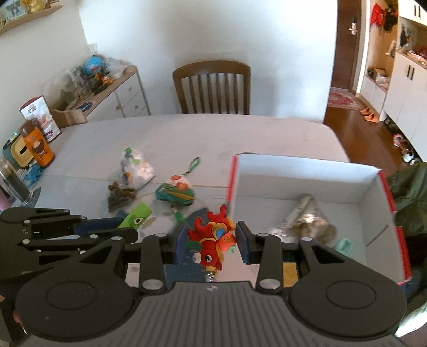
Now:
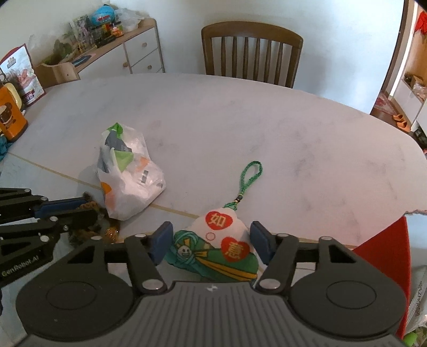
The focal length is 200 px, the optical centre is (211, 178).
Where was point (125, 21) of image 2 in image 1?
[112, 71]
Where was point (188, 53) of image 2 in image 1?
[165, 92]
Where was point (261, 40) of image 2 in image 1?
[219, 74]
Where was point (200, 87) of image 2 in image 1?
[170, 123]
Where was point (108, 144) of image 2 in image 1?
[127, 156]
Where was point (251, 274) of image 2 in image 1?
[190, 195]
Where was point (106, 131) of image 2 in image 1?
[124, 151]
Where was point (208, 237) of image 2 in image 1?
[171, 182]
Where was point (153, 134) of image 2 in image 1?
[147, 152]
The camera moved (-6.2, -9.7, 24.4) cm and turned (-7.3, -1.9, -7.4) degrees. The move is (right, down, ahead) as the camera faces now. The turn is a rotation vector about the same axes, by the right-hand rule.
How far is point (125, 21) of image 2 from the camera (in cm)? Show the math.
In image 1: (112, 71)
Lens distortion: too large to triangulate
Depth by eye ≈ 70.4 cm
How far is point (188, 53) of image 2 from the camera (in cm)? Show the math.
In image 1: (165, 92)
Lens distortion: too large to triangulate
Depth by eye ≈ 96.2 cm
